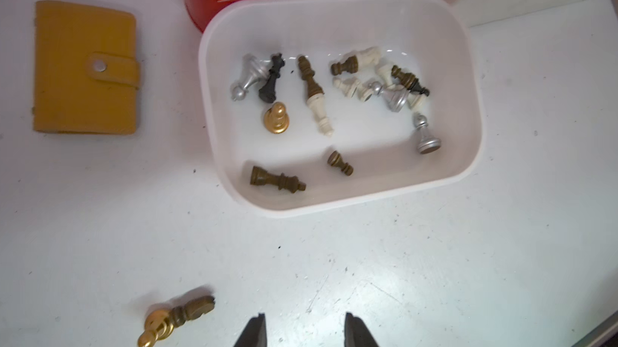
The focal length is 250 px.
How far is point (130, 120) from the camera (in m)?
0.226
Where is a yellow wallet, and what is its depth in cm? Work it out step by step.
Position in the image: (87, 66)
Edge pixels: (85, 133), (88, 5)
Size in the image = √((88 - 85)² + (133 - 5)²) = 128 px
True size ≈ 10.6 cm
Depth = focal length × true size / size in the image = 250 × 10.6 / 128 = 20.7 cm
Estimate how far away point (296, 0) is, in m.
0.205
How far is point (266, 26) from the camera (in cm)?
21.9
